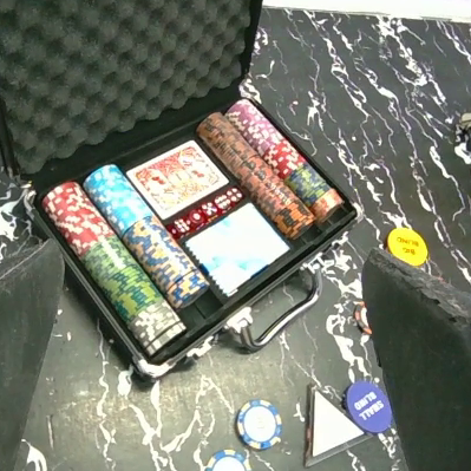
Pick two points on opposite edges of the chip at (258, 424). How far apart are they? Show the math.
Real size ≈ 4.0 cm
Opposite edges: (236, 424), (281, 424)
Apparent size = 281 - 236 = 45 px
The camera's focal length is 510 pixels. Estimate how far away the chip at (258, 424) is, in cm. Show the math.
Depth = focal length * real size / apparent size = 510 * 4.0 / 45 = 45.3 cm
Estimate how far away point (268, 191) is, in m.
0.535
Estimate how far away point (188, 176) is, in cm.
53.9
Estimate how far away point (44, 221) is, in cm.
46.9
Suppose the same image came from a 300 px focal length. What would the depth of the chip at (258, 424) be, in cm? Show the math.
Depth = focal length * real size / apparent size = 300 * 4.0 / 45 = 26.7 cm
